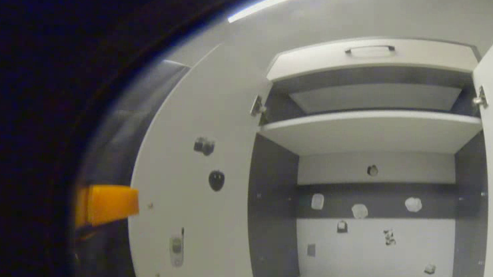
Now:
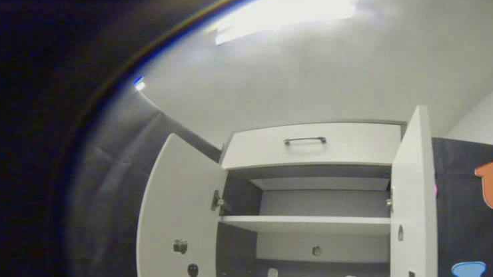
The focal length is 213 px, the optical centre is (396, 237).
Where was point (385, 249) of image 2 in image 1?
[453, 172]
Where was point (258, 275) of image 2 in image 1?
[300, 204]
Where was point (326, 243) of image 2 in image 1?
[384, 161]
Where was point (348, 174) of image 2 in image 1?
[417, 81]
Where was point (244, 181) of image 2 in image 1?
[287, 98]
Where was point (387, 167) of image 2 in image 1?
[465, 74]
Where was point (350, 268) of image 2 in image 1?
[413, 189]
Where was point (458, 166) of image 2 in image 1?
out of view
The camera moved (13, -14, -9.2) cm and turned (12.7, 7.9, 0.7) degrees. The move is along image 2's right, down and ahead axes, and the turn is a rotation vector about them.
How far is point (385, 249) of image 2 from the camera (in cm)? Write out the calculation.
Same point in image 1: (453, 172)
Lens distortion: too large to triangulate
Estimated depth ≈ 78.7 cm
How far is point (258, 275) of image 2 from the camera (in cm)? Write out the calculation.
Same point in image 1: (300, 204)
Lens distortion: too large to triangulate
Estimated depth ≈ 69.3 cm
